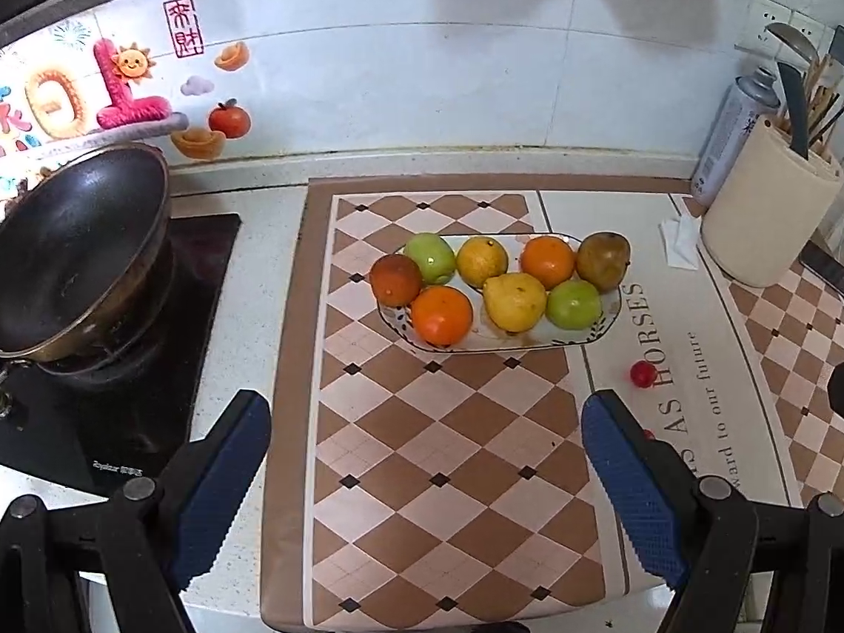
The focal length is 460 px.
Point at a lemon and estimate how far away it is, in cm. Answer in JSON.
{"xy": [480, 258], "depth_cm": 48.5}
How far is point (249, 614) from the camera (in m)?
0.298
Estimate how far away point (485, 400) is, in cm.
44.3
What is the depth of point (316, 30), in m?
0.476
